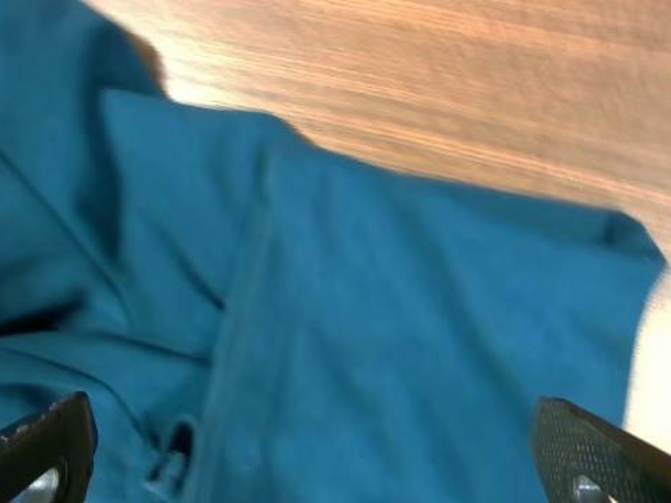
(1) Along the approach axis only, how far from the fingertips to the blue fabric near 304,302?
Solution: Along the tool axis, the blue fabric near 304,302 sits beyond the tool tip by 116 millimeters.
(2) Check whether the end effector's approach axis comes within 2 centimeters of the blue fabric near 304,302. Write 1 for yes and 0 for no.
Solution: 0
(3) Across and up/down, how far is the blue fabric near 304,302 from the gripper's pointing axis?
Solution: Aligning the claw with the blue fabric near 304,302 in the gripper's frame takes 10 millimeters left and 42 millimeters down.
